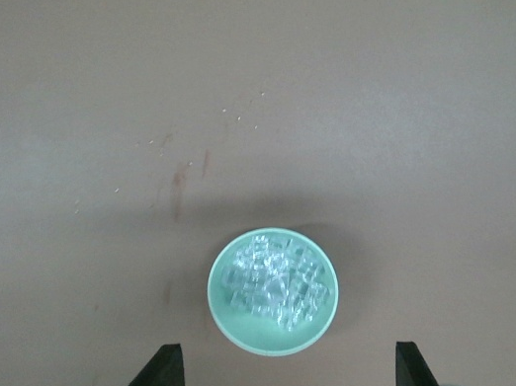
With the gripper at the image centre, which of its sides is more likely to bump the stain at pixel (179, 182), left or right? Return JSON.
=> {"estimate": "left"}
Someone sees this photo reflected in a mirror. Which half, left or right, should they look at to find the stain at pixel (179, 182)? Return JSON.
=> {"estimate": "right"}
